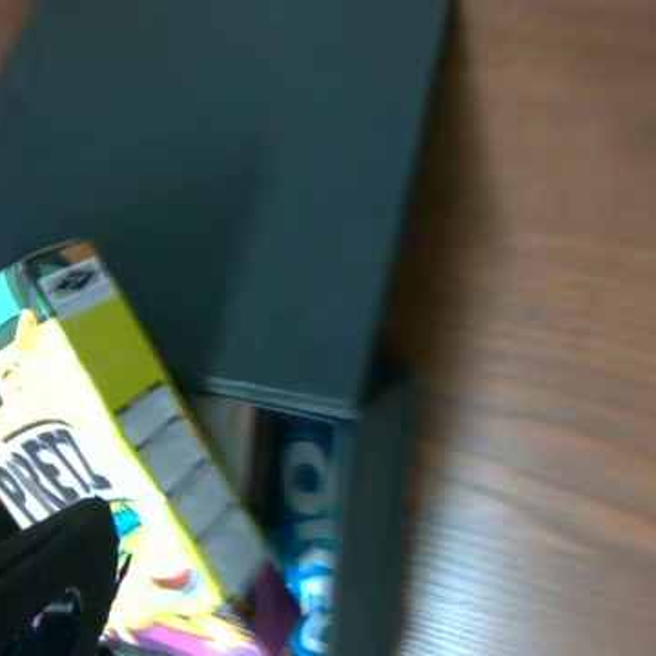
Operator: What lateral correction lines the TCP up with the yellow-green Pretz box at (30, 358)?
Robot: left: 105 millimetres
